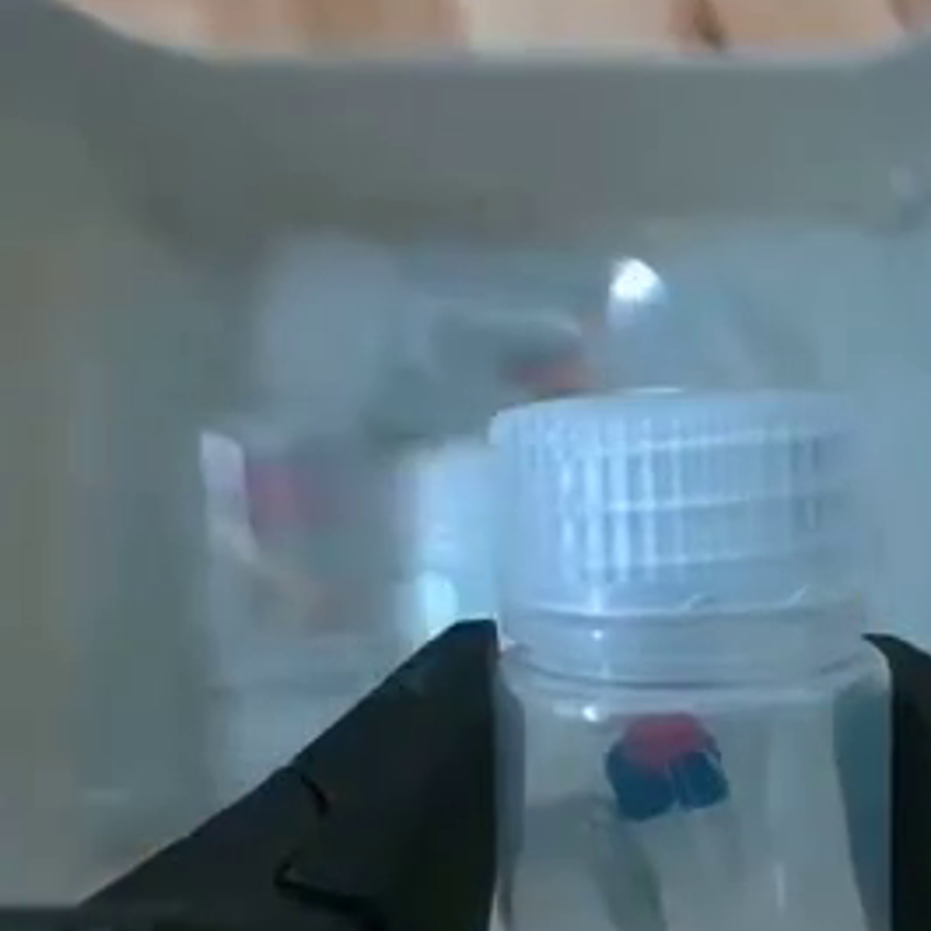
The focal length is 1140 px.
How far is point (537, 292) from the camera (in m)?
0.230
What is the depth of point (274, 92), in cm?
19.6
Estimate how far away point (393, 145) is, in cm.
20.9
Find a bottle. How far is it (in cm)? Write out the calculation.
Position in the image: (694, 701)
Opposite edges: (503, 757), (888, 751)
Size in the image = √((888 − 503)² + (757 − 751)²) = 385 px
Physical size ≈ 3.0 cm
Depth = focal length × physical size ÷ size in the image = 1140 × 3.0 ÷ 385 = 8.9 cm
